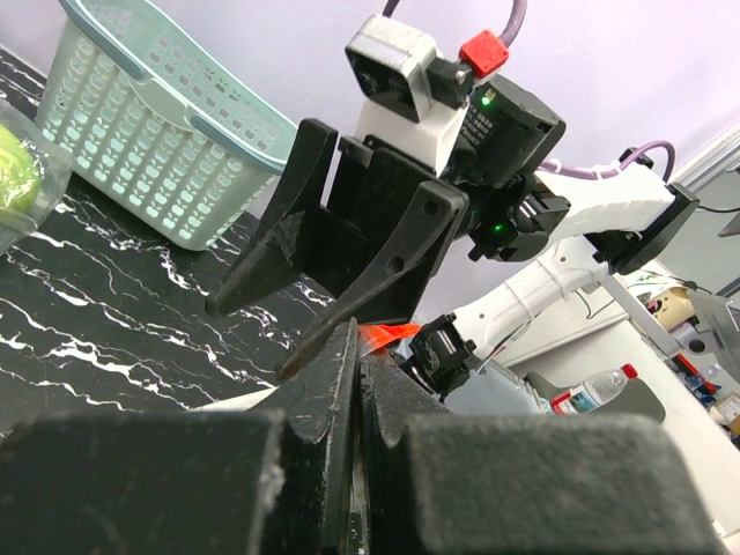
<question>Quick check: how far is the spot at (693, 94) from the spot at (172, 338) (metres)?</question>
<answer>About 0.85 m apart.</answer>
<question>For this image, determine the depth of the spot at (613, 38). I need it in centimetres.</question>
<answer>Depth: 67 cm.</answer>
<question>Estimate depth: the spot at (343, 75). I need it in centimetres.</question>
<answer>69 cm, roughly.</answer>
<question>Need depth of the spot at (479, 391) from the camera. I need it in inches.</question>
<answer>Around 35 in.</answer>
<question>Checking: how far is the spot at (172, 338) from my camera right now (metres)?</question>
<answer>Somewhere near 0.46 m.</answer>
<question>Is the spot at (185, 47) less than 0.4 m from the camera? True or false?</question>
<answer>False.</answer>
